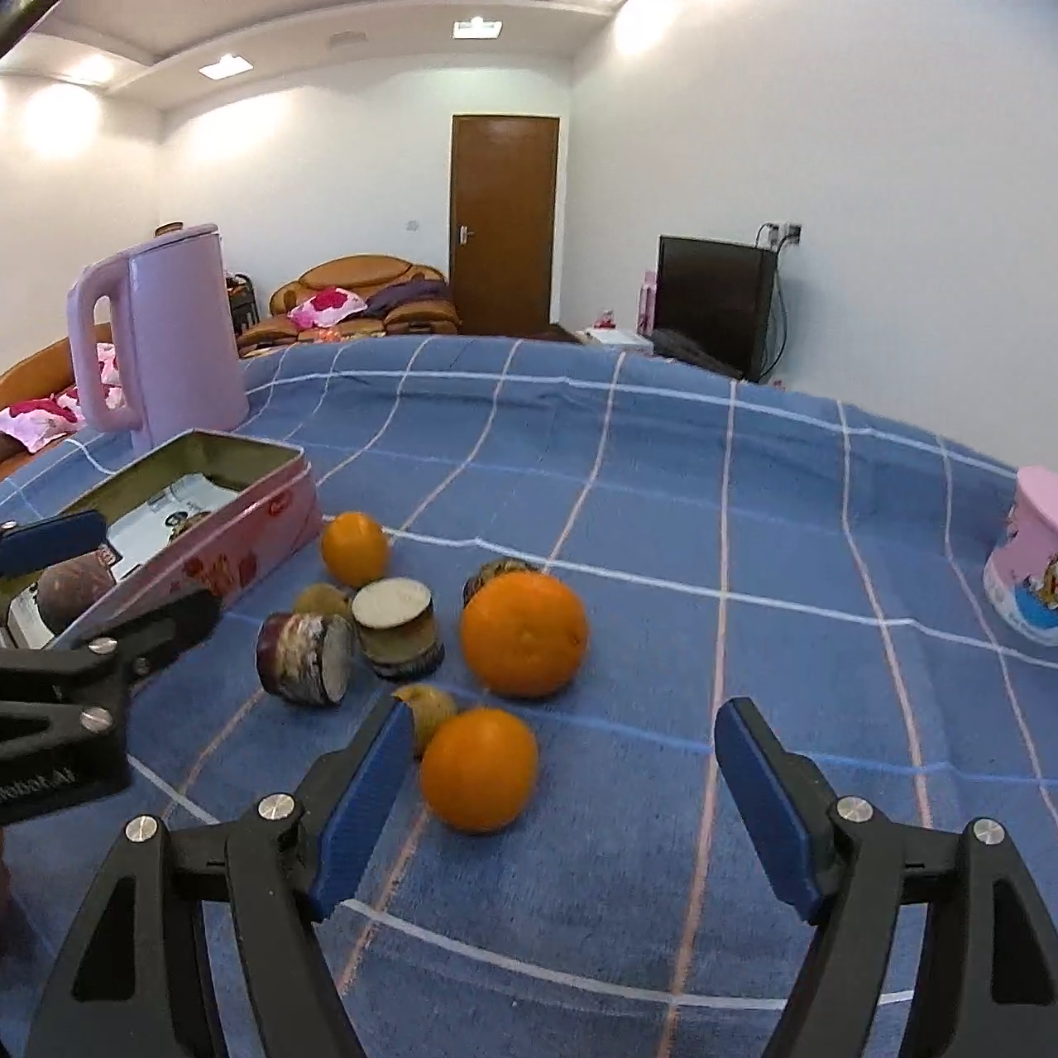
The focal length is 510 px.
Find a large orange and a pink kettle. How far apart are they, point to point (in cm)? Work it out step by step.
Large orange: at (525, 625), depth ~ 17.2 cm
Pink kettle: at (172, 330), depth ~ 31.7 cm
Offset in the image plane ~ 40.8 cm
Depth offset = 31.7 - 17.2 = 14.5 cm
Straight-line distance = sqrt(offset in the image plane**2 + depth offset**2) = sqrt(40.8**2 + 14.5**2) = 43.3 cm
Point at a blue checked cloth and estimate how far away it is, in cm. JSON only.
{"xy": [787, 550], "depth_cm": 27.9}
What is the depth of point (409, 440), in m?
0.369
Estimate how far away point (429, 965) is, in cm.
10.6
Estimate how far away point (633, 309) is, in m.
2.565
